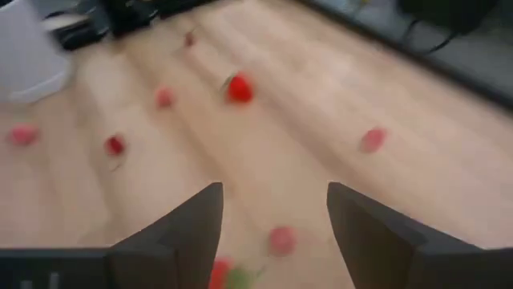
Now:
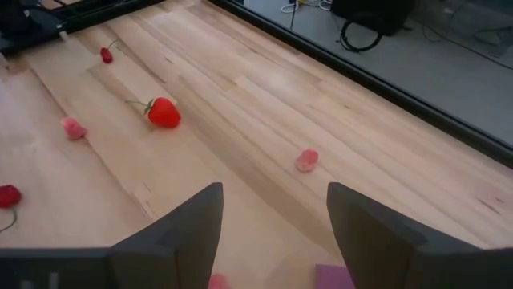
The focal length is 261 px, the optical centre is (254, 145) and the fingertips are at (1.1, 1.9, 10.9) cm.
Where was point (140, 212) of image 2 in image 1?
[219, 170]
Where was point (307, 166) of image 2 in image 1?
[372, 144]
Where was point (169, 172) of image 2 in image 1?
[242, 140]
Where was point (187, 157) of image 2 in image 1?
[259, 129]
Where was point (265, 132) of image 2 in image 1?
[332, 111]
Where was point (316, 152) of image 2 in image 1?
[382, 130]
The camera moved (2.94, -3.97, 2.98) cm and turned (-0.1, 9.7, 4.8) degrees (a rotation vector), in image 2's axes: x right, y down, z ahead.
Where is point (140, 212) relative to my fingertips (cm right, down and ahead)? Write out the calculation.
In image 1: (219, 170)
Lens distortion: small
Without the rotation = (219, 170) rotated by (0.1, -9.7, -4.8) degrees = (175, 175)
Shift in y = 175 - 212 = -37 px
Pixels from centre = 175 - 145 = 30 px
Depth = (focal length * move down - pixels from centre * move ahead) / shift = (261 * (-3.97) - 30 * 2.98) / (-37) = (-1036.17 - 89.4) / (-37) = -1125.57 / (-37) = 30.4 cm
Right of the camera = (x - centre x) * depth / focal length = (140 - 254) * 30.4 / 261 = -13.3 cm
Down from the camera = (y - centre y) * depth / focal length = (212 - 145) * 30.4 / 261 = 7.8 cm
Offset = (right, down, depth) - fingertips = (-13.3, 7.8, 30.4) - (1.1, 1.9, 10.9) = (-14.4, 5.9, 19.5) cm
If I closed now, would that point be between the fingertips? no
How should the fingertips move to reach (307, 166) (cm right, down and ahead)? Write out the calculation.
In image 1: (372, 144)
Lens distortion: small
Without the rotation = (372, 144) rotated by (0.1, -9.7, -4.8) degrees = (322, 136)
Shift in y = 136 - 166 = -30 px
Pixels from centre = 136 - 145 = -9 px
Depth = (focal length * move down - pixels from centre * move ahead) / shift = (261 * (-3.97) - (-9) * 2.98) / (-30) = (-1036.17 - (-26.82)) / (-30) = -1009.35 / (-30) = 33.6 cm
Right of the camera = (x - centre x) * depth / focal length = (307 - 254) * 33.6 / 261 = 6.8 cm
Down from the camera = (y - centre y) * depth / focal length = (166 - 145) * 33.6 / 261 = 2.7 cm
Offset = (right, down, depth) - fingertips = (6.8, 2.7, 33.6) - (1.1, 1.9, 10.9) = (5.7, 0.8, 22.7) cm
If I closed now, would that point be between the fingertips? no
